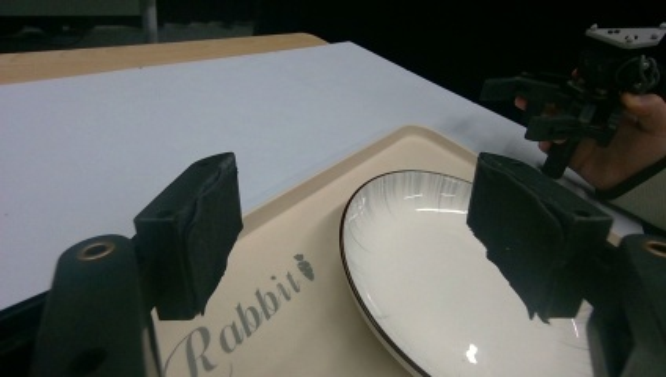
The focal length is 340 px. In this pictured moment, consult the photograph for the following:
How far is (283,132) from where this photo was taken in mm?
328

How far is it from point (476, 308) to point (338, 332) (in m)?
0.100

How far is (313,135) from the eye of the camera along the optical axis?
341 mm

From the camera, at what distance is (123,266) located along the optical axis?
6.2 centimetres

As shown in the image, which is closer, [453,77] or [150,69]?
[150,69]

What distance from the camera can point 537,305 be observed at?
7.9 centimetres

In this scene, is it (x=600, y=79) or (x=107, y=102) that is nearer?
(x=107, y=102)

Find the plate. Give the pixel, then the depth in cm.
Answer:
(439, 266), 24.5 cm

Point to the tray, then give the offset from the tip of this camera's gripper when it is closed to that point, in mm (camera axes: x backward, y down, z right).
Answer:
[314, 212], offset (-139, 16, -23)

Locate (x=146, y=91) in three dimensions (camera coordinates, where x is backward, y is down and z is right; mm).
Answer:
(-317, -91, -174)

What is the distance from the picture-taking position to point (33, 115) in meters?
0.250

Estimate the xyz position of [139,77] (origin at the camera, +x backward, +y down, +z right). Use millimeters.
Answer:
(-333, -109, -191)

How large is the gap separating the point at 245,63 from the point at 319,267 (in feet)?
1.040

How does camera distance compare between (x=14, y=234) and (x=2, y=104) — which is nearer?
(x=14, y=234)

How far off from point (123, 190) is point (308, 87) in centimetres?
26.7

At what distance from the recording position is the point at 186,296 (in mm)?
73

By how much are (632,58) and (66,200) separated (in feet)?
1.547

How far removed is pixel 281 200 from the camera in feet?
0.781

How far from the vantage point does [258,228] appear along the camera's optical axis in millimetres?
223
